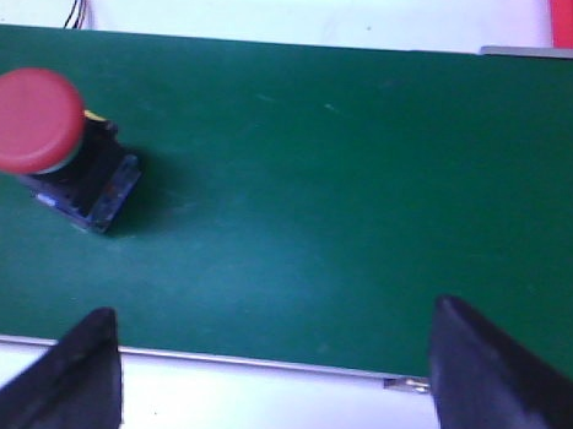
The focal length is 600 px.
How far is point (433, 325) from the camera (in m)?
0.115
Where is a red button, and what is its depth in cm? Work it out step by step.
Position in the image: (25, 121)
Opposite edges: (25, 68), (25, 173)
Size in the image = 173 - 68 = 105 px
True size ≈ 3.5 cm
Distance = focal length * true size / size in the image = 600 * 3.5 / 105 = 20.0 cm
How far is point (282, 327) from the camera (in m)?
0.244
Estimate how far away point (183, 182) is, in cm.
26.7
